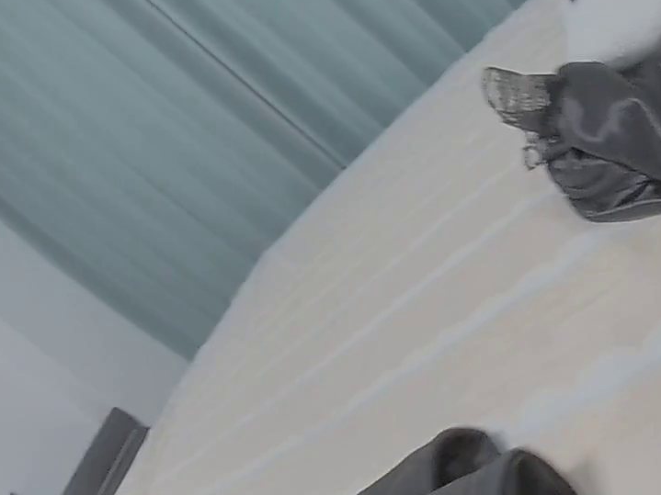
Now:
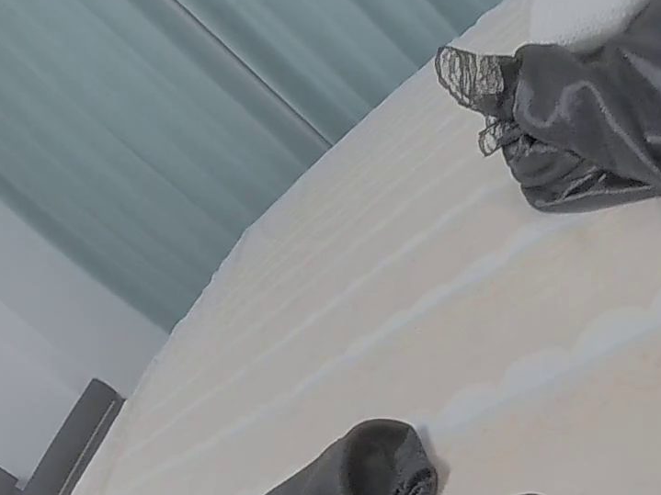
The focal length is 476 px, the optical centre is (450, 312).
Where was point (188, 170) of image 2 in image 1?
[204, 197]
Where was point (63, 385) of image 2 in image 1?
[85, 415]
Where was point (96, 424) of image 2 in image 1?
[118, 452]
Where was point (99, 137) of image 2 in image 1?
[114, 167]
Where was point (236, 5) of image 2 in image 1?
[245, 33]
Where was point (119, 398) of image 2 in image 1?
[141, 425]
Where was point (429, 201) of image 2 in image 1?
[468, 217]
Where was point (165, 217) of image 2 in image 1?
[181, 244]
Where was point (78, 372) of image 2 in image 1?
[99, 402]
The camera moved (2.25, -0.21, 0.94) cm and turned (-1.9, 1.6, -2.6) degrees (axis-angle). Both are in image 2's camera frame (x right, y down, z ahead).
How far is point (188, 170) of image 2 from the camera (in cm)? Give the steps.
Match in image 1: (204, 197)
Lens distortion: too large to triangulate
Depth by eye ≈ 174.3 cm
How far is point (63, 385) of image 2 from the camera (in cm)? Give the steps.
Match in image 1: (85, 415)
Lens distortion: too large to triangulate
Depth by eye ≈ 203.1 cm
